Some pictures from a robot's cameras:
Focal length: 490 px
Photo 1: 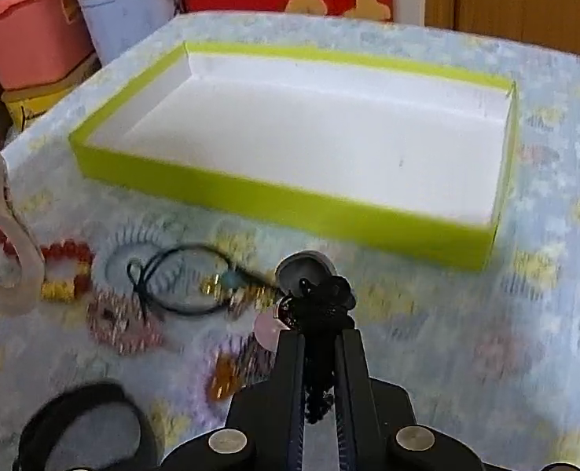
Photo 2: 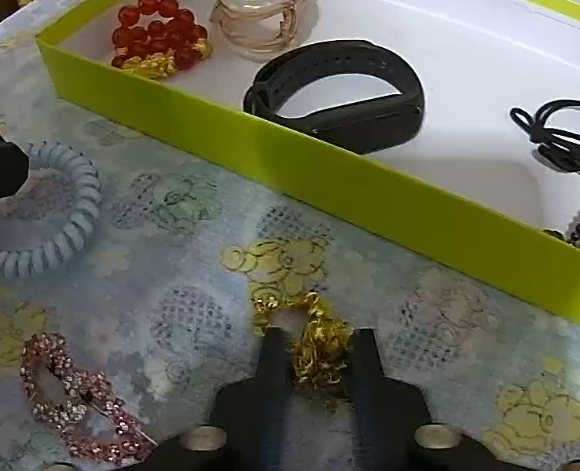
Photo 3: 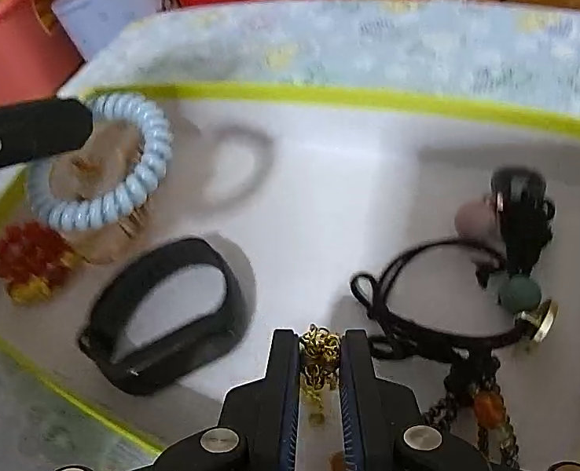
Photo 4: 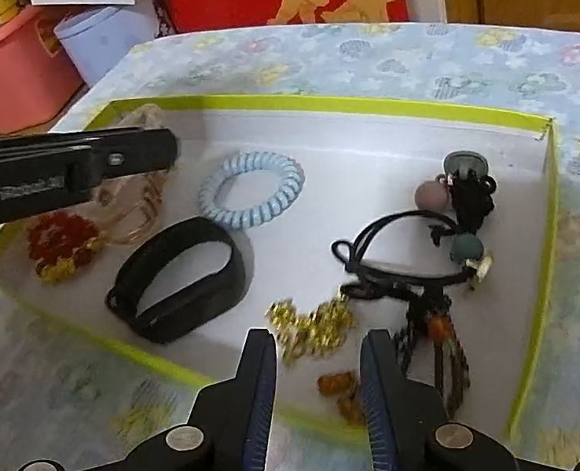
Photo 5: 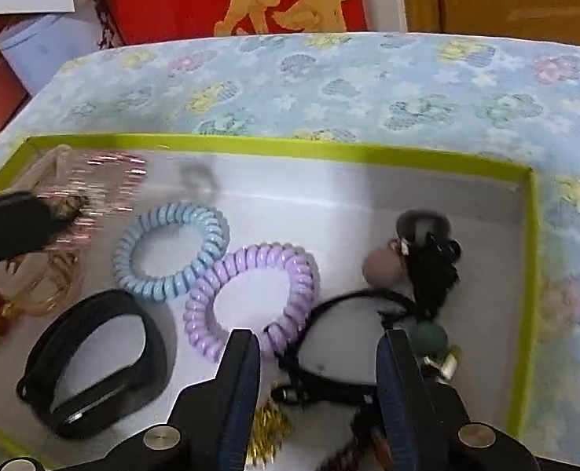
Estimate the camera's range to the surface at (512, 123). I'd say 220 millimeters.
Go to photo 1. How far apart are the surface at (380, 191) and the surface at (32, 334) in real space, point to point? Looks like 215 millimeters.
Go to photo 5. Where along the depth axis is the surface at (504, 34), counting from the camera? 841 millimeters from the camera.
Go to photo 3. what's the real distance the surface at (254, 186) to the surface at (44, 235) Approximately 107 millimeters.
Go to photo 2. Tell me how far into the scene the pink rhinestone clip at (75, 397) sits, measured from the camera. Estimated at 119 millimeters.
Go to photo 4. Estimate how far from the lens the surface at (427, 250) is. That's 202 millimeters.
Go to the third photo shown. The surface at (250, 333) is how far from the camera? Depth: 174 millimeters.
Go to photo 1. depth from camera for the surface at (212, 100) About 378 millimeters.
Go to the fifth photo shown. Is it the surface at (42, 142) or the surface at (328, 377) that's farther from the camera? The surface at (42, 142), it's more distant.
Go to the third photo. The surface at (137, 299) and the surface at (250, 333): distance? Approximately 52 millimeters.
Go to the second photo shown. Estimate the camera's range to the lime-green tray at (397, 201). 131 millimeters, roughly.
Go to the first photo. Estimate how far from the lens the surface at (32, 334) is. Roughly 236 millimeters from the viewpoint.
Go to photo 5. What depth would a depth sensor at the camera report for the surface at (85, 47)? Around 674 millimeters.
